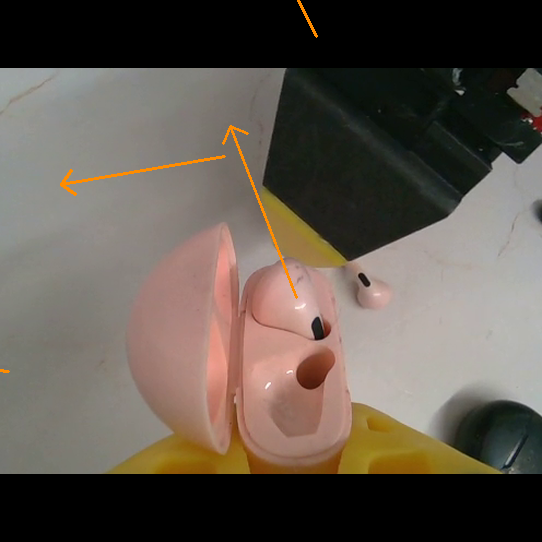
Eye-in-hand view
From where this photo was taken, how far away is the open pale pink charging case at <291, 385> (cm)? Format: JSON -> {"value_cm": 7.9}
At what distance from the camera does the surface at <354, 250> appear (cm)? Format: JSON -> {"value_cm": 12.9}
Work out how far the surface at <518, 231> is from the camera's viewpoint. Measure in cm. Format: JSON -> {"value_cm": 24.3}
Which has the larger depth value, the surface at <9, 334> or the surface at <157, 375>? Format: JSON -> {"value": "surface at <9, 334>"}
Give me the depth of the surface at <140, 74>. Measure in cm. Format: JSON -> {"value_cm": 23.3}
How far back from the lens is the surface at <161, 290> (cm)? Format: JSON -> {"value_cm": 7.3}
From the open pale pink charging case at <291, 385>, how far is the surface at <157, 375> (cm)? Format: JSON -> {"value_cm": 2.5}
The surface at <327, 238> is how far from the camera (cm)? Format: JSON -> {"value_cm": 13.1}
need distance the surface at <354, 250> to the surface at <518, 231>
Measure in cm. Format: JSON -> {"value_cm": 16.6}
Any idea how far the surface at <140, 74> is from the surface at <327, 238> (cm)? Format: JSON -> {"value_cm": 16.5}
